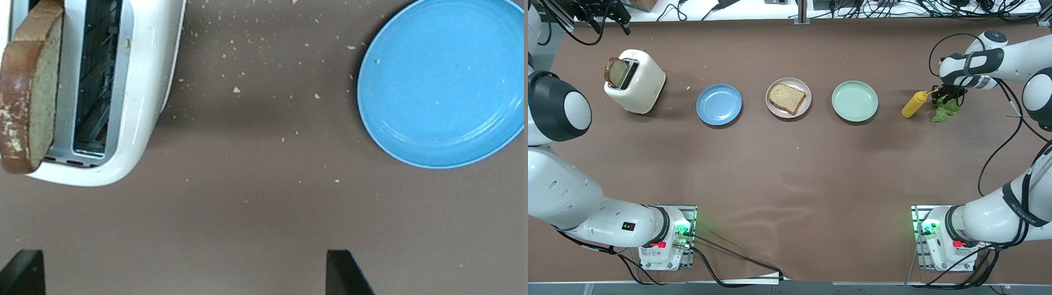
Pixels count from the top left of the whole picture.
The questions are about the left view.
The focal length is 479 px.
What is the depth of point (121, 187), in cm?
56.9
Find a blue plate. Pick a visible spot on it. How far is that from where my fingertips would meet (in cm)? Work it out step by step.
Where the fingertips would meet: at (187, 260), depth ~ 16.4 cm
Blue plate: at (452, 78), depth ~ 51.8 cm
Ahead = object depth - fingertip depth = 51.8 - 16.4 = 35.4 cm
Right of the fingertips ~ 26.7 cm
Down from the fingertips ~ -6.3 cm
Straight-line distance = sqrt(ahead**2 + right**2 + down**2) = sqrt(35.4**2 + 26.7**2 + (-6.3)**2) = 44.8 cm
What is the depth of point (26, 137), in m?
0.297
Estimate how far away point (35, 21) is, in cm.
31.9
